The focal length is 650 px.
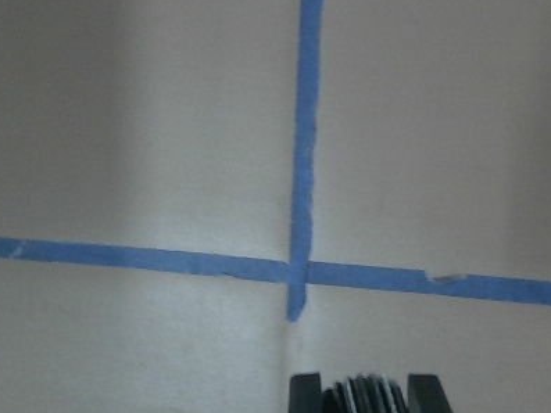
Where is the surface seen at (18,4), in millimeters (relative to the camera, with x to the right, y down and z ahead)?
(-121, -96, 310)

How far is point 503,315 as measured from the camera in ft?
0.863

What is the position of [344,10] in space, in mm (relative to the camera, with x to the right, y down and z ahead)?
(29, -83, 269)

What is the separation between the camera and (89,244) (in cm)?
31.0

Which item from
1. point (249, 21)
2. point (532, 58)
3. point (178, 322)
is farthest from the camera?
point (178, 322)

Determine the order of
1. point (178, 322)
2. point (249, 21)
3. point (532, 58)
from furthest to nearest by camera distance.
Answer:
point (178, 322) → point (249, 21) → point (532, 58)

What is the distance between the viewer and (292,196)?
0.926ft

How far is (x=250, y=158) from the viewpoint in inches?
11.25

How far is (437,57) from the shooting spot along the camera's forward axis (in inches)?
10.27

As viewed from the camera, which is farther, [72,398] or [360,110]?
[72,398]

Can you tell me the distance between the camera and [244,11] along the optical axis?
281 millimetres

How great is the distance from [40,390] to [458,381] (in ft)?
0.651

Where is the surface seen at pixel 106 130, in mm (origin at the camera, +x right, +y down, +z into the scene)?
(-78, -35, 303)

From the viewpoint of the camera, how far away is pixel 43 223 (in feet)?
1.037

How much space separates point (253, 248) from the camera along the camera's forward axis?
0.289 metres

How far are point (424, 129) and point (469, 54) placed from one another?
0.116ft

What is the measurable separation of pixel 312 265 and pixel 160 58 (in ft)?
0.379

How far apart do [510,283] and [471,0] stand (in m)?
0.117

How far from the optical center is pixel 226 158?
0.289 m

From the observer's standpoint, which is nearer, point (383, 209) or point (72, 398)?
point (383, 209)

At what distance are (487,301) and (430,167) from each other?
61 millimetres

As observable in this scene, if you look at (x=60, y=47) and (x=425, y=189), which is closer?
(x=425, y=189)
